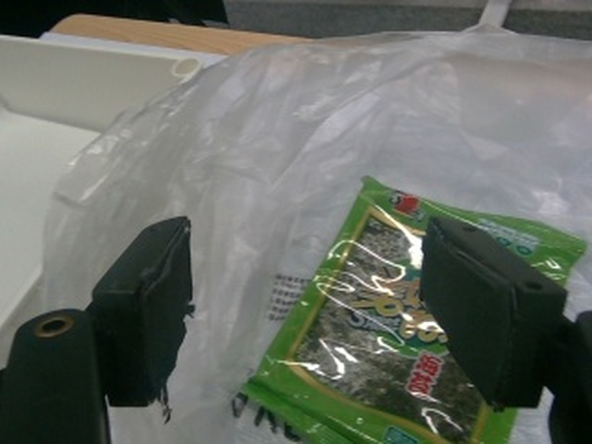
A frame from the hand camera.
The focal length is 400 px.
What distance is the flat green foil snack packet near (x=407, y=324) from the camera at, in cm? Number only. 19.4
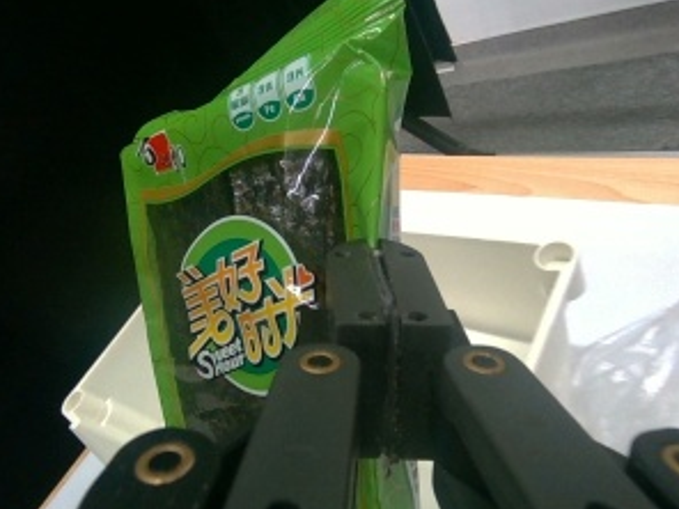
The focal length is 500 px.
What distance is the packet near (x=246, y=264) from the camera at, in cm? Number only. 14.3
